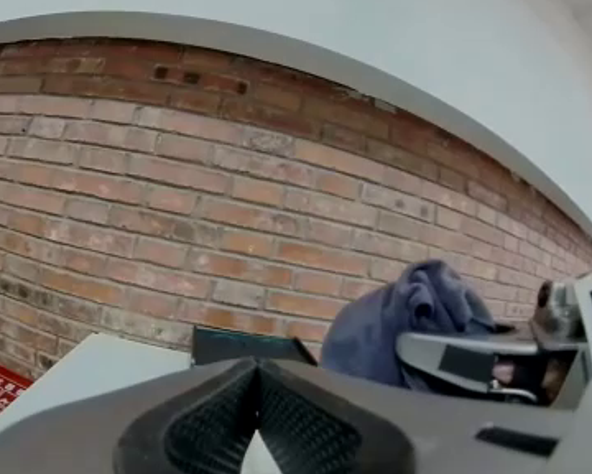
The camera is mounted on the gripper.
the spot at pixel column 382, row 83 distance from the spot at pixel column 273, row 379 (inches) = 23.8
closer to camera (the spot at pixel column 273, row 379 vs the spot at pixel column 134, row 326) = spot at pixel column 273, row 379
distance camera to the spot at pixel column 457, row 234 (inches) = 27.7
distance the spot at pixel column 457, row 234 to the spot at pixel column 372, row 247 (inches) = 12.3
the spot at pixel column 382, row 83 camera range (inches) = 19.6
